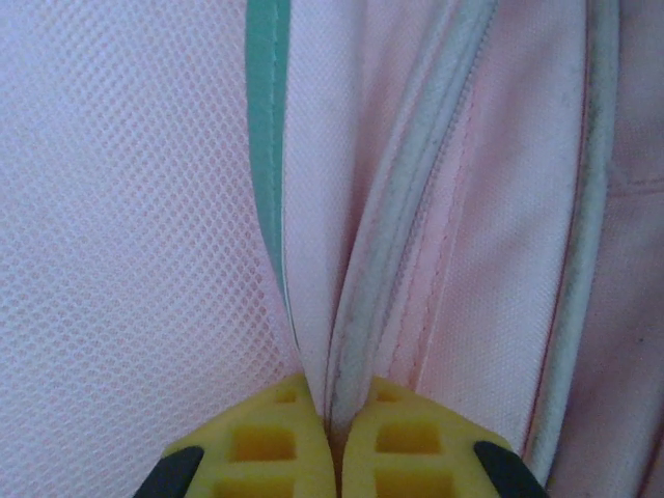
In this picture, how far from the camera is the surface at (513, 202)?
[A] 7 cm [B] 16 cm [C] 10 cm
C
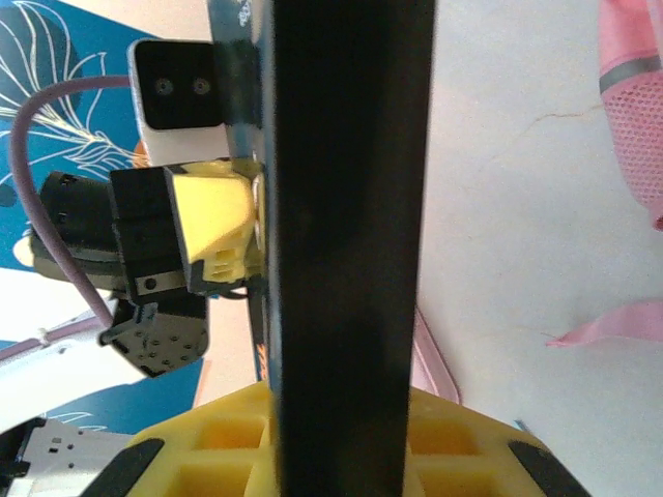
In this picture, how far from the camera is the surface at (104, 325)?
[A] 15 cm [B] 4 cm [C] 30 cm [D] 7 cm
C
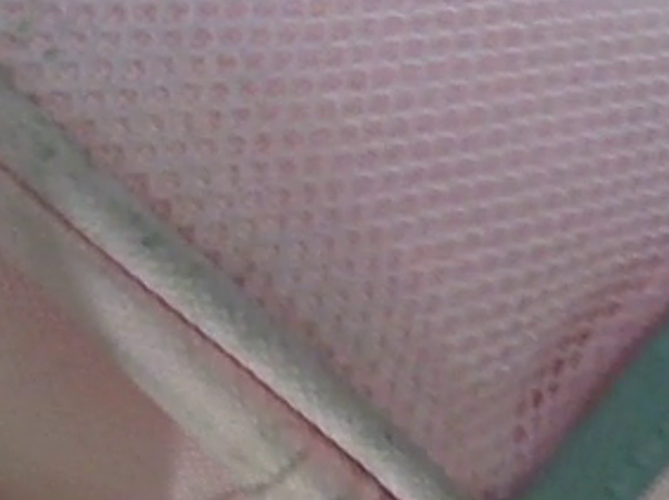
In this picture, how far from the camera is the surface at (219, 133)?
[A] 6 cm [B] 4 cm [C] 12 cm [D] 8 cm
D
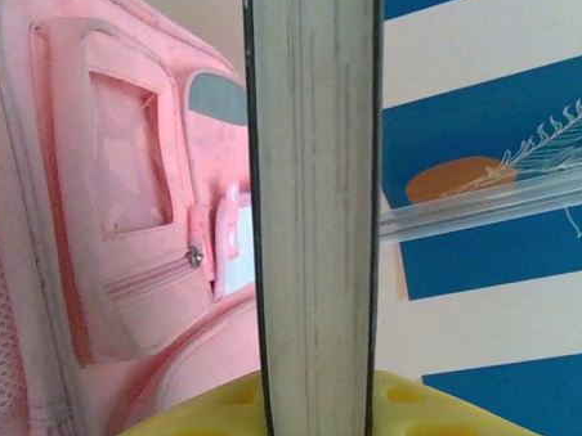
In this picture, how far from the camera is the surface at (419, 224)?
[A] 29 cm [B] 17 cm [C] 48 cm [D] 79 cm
D
